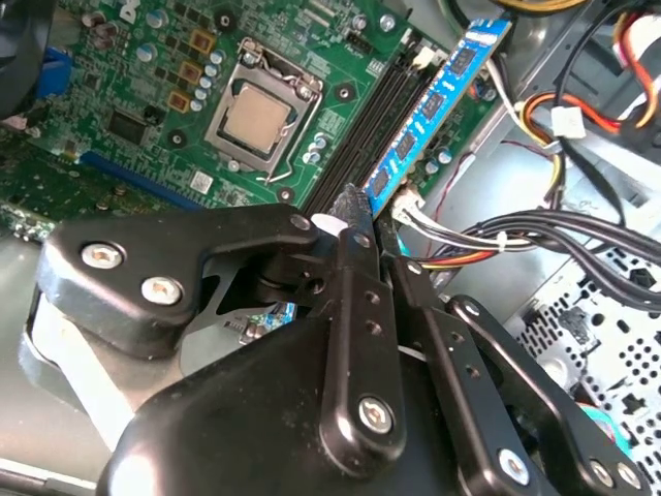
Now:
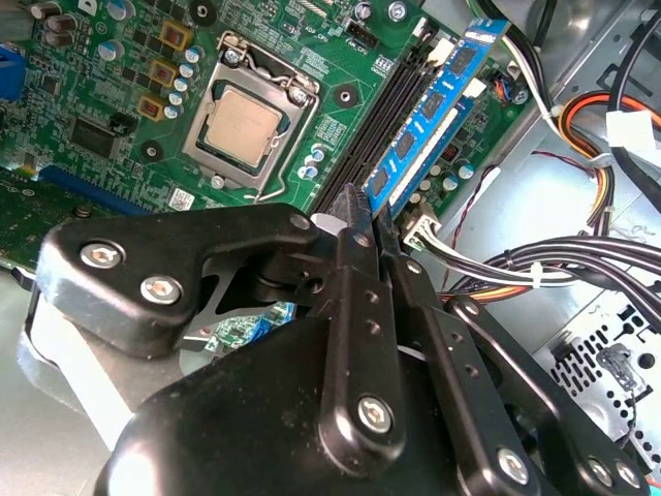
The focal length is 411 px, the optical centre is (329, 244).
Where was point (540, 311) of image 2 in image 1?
[513, 282]
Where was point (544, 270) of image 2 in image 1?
[508, 237]
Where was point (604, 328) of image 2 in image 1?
[566, 295]
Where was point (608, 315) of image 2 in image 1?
[570, 284]
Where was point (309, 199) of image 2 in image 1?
[312, 181]
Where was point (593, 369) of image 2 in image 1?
[556, 330]
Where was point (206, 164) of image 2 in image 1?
[224, 150]
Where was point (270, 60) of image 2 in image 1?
[281, 62]
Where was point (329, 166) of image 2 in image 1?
[330, 153]
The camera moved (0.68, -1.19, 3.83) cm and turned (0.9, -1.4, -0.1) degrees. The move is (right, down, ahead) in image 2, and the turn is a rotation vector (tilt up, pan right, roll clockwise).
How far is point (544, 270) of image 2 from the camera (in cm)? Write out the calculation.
Same point in image 1: (508, 237)
Lens distortion: small
With the camera's turn undone = (508, 237) rotated by (-0.9, 1.4, 0.1) degrees = (520, 244)
Shift in y = 244 − 270 = -26 px
Pixels from centre = 244 − 244 = 0 px
Depth = (focal length × move down − pixels from centre × move ahead) / shift = (411 × (-1.19) − 0 × 3.83) / (-26) = (-489.09 − 0) / (-26) = -489.09 / (-26) = 18.8 cm
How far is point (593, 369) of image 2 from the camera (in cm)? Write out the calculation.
Same point in image 1: (556, 330)
Lens distortion: small
With the camera's turn undone = (556, 330) rotated by (-0.9, 1.4, 0.1) degrees = (570, 338)
Shift in y = 338 − 369 = -31 px
Pixels from centre = 338 − 244 = 94 px
Depth = (focal length × move down − pixels from centre × move ahead) / shift = (411 × (-1.19) − 94 × 3.83) / (-31) = (-489.09 − 360.02) / (-31) = -849.11 / (-31) = 27.4 cm
